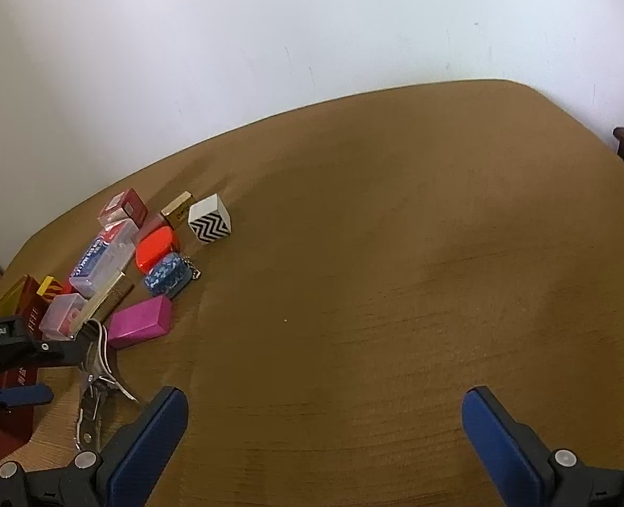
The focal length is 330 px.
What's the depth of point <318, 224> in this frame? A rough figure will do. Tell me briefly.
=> Depth: 0.24 meters.
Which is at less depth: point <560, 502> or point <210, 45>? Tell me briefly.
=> Closer: point <560, 502>
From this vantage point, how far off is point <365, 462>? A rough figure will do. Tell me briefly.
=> Maybe 0.12 meters.
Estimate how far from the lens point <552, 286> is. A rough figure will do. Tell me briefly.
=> Somewhere near 0.15 meters.
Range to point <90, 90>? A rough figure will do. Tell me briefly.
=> Depth: 0.38 meters.
